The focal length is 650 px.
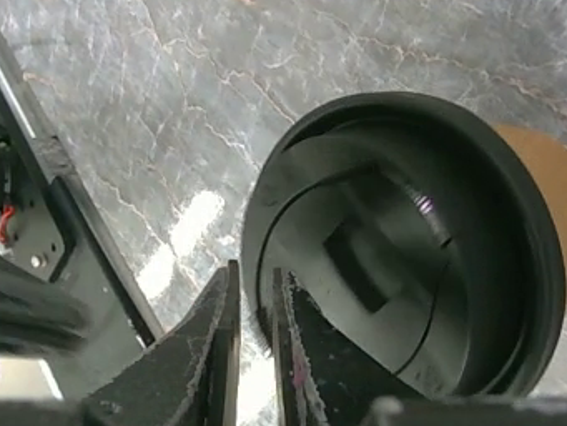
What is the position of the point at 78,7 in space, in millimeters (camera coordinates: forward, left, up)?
(408, 131, 132)

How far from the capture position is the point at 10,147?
18.39 inches

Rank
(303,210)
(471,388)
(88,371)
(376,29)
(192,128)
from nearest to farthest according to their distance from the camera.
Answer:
1. (471,388)
2. (303,210)
3. (376,29)
4. (192,128)
5. (88,371)

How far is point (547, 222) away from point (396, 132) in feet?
0.126

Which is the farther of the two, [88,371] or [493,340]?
[88,371]

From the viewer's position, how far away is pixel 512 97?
0.230m

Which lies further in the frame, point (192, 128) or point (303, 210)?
point (192, 128)

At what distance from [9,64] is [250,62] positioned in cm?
25.9

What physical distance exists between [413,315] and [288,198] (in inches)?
1.69

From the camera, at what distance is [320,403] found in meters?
0.077

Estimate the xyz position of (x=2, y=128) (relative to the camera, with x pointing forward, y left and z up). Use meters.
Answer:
(0.475, 0.209, 0.063)

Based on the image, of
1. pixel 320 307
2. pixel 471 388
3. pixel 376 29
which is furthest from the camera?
pixel 376 29

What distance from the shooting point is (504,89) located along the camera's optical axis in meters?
0.231

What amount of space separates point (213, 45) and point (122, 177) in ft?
0.371

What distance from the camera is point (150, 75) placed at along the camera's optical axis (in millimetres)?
367

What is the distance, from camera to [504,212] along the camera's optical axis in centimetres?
14.1

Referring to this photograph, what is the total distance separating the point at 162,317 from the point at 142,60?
150 mm

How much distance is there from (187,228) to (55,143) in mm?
146

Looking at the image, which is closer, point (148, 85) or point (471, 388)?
point (471, 388)

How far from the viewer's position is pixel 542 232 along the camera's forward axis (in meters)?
0.138

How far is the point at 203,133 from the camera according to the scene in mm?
341

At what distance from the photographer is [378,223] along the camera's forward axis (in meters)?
0.147

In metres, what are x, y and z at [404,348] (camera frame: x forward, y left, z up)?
(0.148, -0.027, -0.030)
